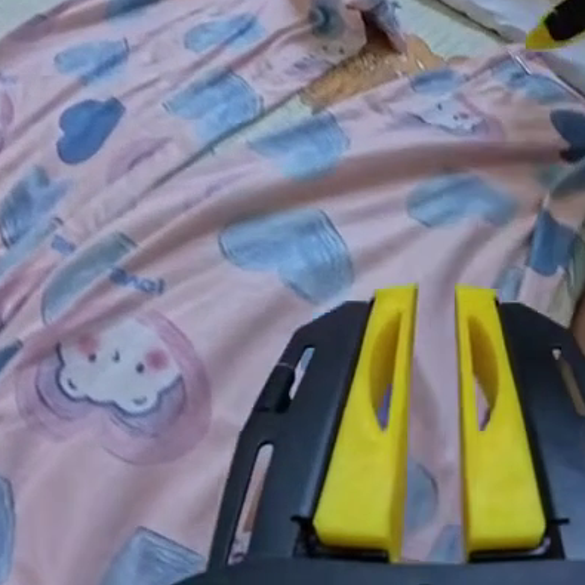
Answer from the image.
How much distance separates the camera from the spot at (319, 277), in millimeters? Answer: Close to 365 millimeters.
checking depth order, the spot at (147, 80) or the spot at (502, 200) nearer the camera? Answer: The spot at (502, 200) is nearer.
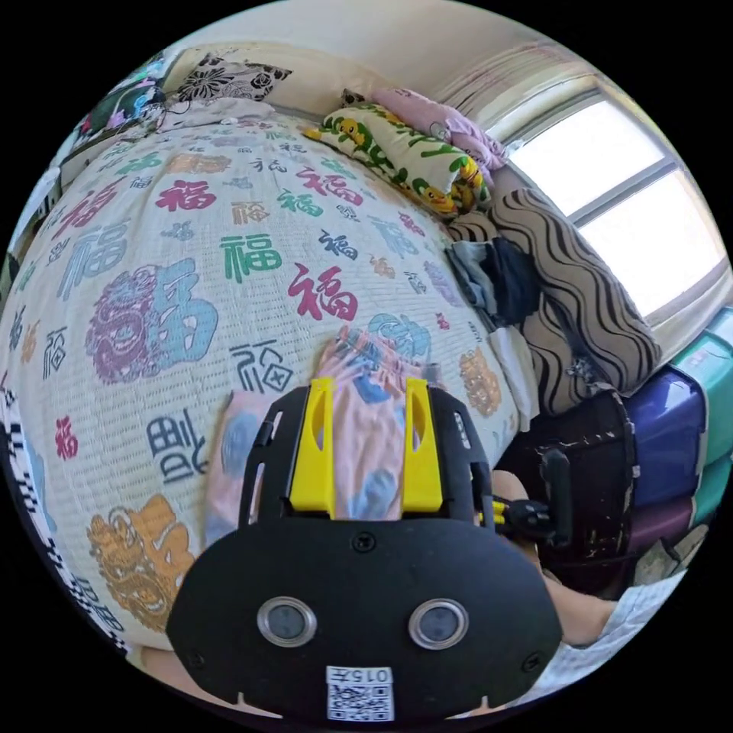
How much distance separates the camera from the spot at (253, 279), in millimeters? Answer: Close to 293 millimeters.
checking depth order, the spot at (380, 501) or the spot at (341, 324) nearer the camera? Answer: The spot at (380, 501) is nearer.
